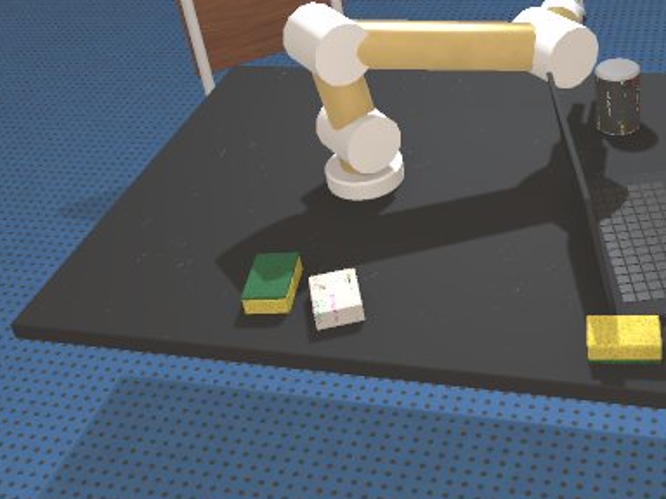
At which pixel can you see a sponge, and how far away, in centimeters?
(625, 340), 121.6 centimeters

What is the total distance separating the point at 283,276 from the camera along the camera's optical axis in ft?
4.707

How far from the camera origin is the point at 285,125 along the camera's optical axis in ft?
6.059

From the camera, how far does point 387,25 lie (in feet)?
4.820

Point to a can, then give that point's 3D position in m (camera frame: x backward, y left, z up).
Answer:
[618,96], at (-1.586, -0.463, 0.249)

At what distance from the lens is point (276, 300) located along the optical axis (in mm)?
1407

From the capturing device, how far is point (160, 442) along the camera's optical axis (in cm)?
242.6

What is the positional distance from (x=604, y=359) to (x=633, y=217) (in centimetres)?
29.1

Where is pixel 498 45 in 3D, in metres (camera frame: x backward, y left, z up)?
(-1.463, -0.246, 0.303)

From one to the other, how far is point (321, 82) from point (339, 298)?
0.345 m

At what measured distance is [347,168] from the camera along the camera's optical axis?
5.289ft

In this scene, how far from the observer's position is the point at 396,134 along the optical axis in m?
1.574

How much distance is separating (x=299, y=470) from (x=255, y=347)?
0.974 m

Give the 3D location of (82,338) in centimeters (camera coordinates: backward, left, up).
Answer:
(-147.8, 35.5, -12.6)

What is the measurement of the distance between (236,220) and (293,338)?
31.7cm

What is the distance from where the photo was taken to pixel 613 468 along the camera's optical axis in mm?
2121
